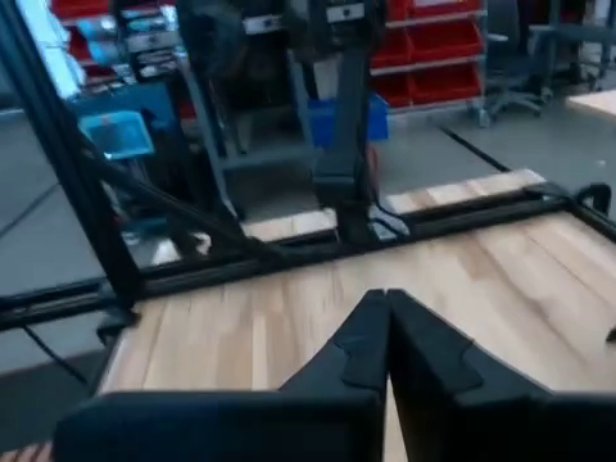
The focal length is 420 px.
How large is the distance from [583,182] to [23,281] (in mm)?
3276

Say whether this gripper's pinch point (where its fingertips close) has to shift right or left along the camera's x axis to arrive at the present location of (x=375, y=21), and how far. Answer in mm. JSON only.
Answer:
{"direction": "right", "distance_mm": 32}

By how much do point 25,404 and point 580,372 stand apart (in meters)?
1.86

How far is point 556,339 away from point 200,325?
0.45 meters

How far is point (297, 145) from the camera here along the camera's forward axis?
2.57m

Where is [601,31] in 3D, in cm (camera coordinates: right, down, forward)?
(233.7, -159.4, 308.0)

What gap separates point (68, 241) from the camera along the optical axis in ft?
9.15

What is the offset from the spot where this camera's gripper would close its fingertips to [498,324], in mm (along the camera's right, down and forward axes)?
(210, 93, 372)

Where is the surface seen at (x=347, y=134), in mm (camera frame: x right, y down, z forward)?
(59, -141, 602)

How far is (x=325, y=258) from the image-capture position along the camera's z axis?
66.4 centimetres

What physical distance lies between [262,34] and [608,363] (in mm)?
455

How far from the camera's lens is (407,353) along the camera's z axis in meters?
0.08

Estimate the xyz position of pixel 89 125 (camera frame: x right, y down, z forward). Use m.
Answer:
(-1.152, -0.561, 2.297)

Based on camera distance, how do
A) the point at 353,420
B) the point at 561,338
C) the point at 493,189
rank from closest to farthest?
1. the point at 353,420
2. the point at 561,338
3. the point at 493,189

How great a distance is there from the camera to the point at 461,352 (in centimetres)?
6.8

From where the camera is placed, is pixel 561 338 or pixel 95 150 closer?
pixel 561 338

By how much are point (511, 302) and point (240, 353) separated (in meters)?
0.35

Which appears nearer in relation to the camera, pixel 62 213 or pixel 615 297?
pixel 615 297

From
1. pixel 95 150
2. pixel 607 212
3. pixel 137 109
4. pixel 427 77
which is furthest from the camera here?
pixel 427 77

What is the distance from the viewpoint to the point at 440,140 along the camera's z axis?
331.8 cm

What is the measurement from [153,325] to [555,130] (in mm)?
3472

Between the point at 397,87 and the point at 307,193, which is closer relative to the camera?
the point at 307,193

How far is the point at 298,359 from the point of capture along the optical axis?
49.5 cm

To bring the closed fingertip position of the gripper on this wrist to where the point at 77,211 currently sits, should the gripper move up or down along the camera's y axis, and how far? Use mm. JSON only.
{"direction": "up", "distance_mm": 46}

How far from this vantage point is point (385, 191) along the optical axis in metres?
2.63

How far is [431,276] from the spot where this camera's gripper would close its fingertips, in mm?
505

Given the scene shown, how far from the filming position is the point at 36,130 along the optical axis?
1.760 ft
